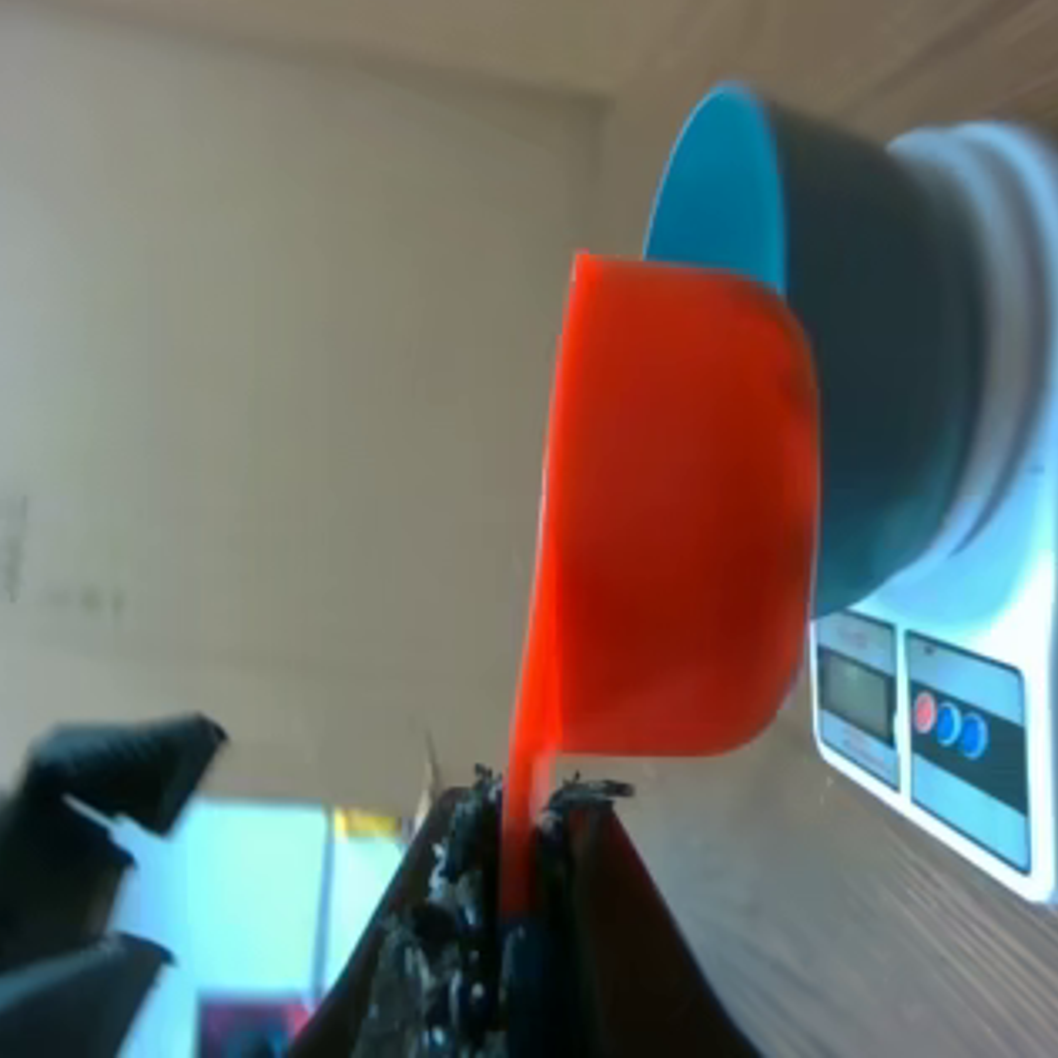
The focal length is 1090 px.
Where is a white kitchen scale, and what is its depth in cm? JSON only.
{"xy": [952, 667], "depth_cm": 32.3}
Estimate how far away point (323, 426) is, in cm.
108.3
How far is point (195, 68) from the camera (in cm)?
101.8
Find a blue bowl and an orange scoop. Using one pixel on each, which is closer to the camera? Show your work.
Blue bowl: at (788, 205), depth ≈ 26.2 cm
Orange scoop: at (677, 500), depth ≈ 11.0 cm
Depths: 11.0 < 26.2
Answer: orange scoop
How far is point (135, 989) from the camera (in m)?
0.35
